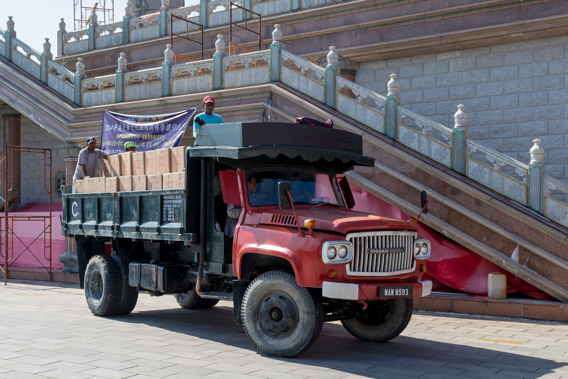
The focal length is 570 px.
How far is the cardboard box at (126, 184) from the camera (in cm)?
954.7
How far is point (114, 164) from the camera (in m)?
10.008
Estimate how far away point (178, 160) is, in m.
8.562
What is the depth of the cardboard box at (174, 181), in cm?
846.1
